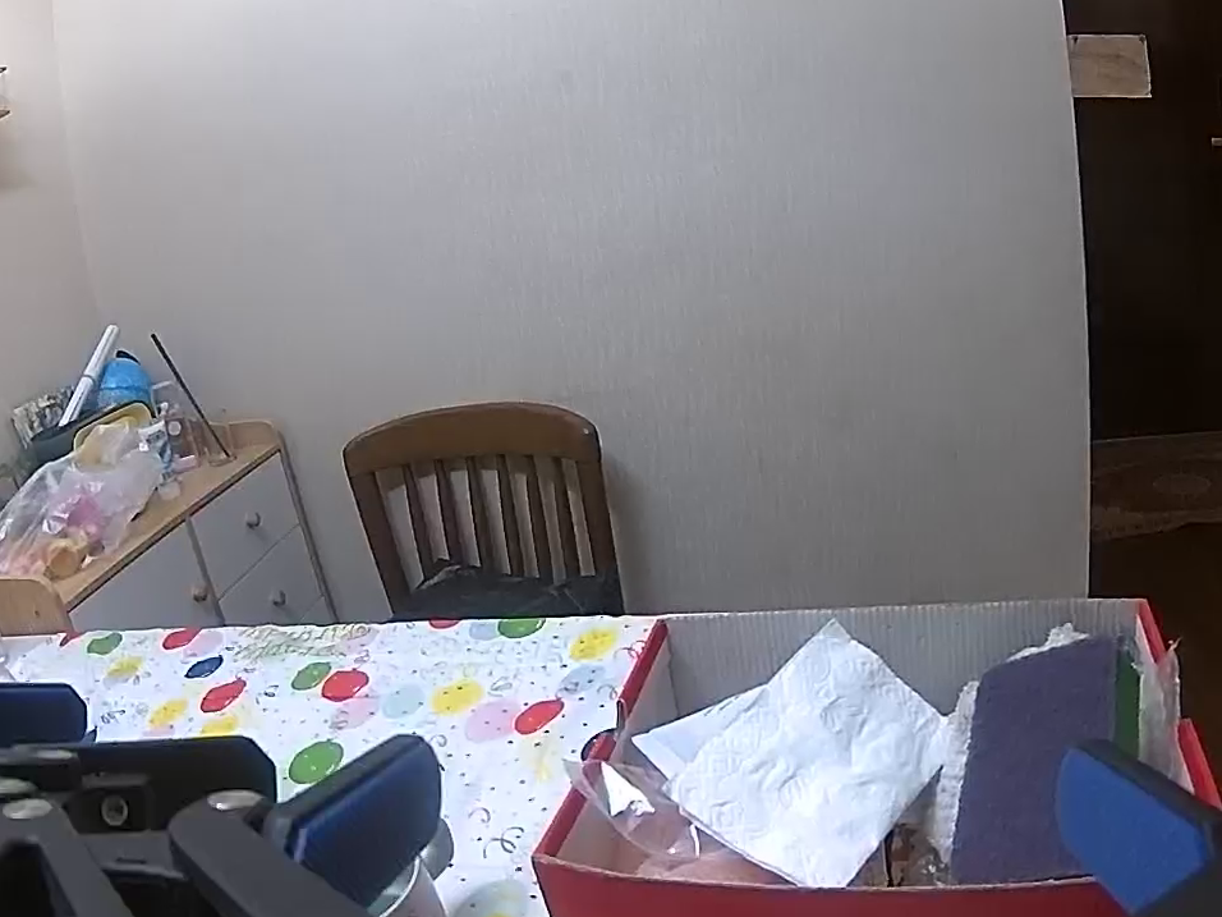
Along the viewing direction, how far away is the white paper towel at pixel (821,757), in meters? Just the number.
0.407
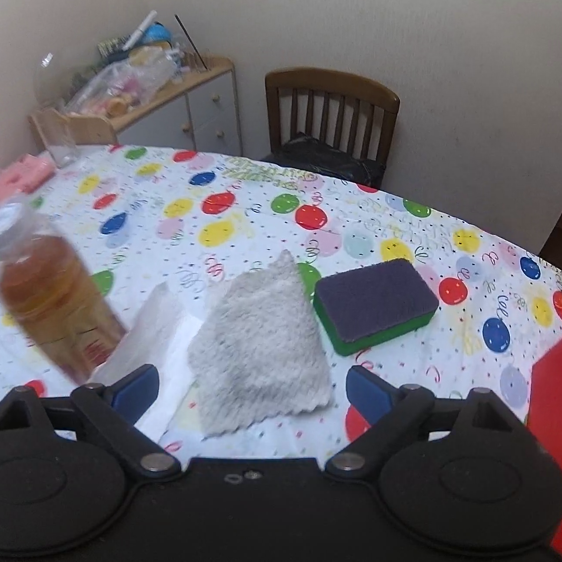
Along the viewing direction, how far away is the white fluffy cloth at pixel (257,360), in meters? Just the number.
0.243
